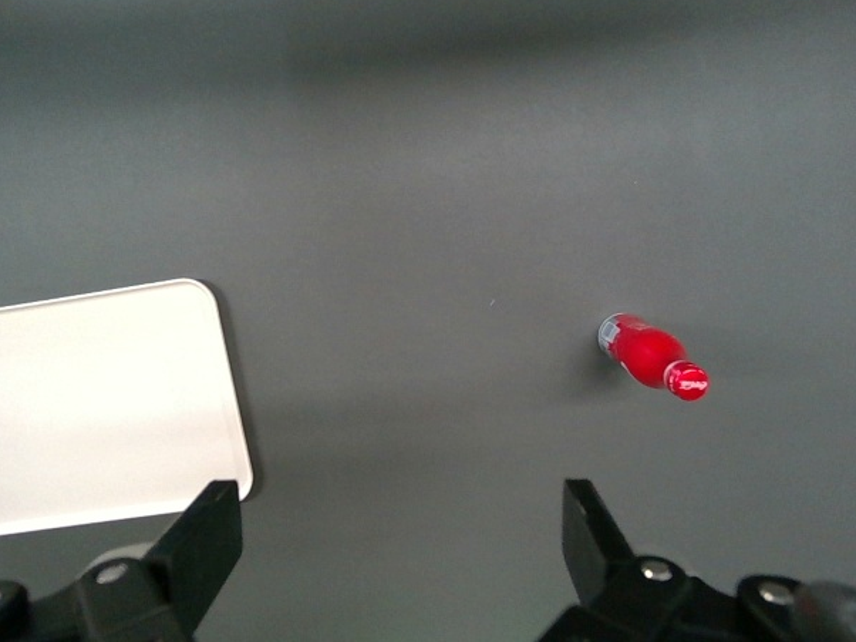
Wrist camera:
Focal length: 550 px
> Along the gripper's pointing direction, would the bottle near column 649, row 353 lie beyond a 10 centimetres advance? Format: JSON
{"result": true}
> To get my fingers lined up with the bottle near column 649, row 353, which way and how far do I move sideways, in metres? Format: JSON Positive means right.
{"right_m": 0.19}
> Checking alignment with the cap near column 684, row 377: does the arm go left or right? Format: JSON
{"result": "right"}
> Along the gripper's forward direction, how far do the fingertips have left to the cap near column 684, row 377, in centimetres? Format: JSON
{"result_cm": 26}
